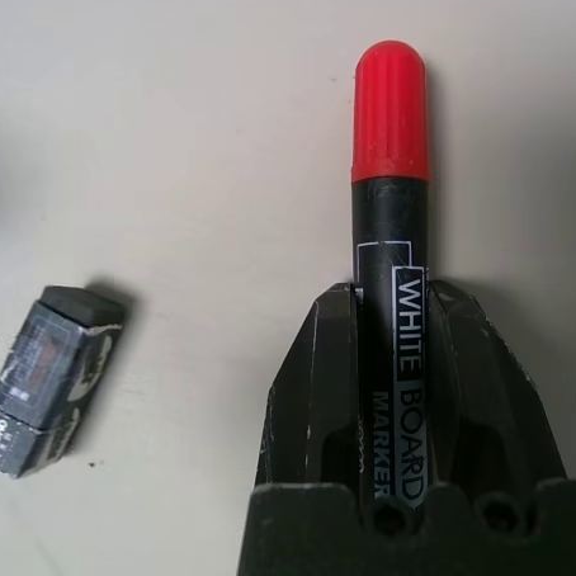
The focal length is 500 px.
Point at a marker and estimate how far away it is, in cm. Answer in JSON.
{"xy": [390, 156], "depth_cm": 11.0}
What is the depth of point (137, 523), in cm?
12.3
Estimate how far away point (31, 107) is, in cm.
13.1
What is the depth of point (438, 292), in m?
0.110
